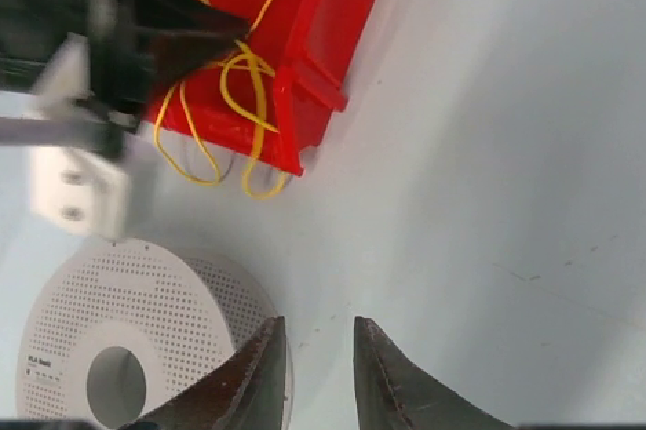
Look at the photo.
Would you need to add to the white spool's x-coordinate to reach the centre's x?
Answer: yes
On which side should I place a label so it stays clear of the white spool, left or right?
Answer: right
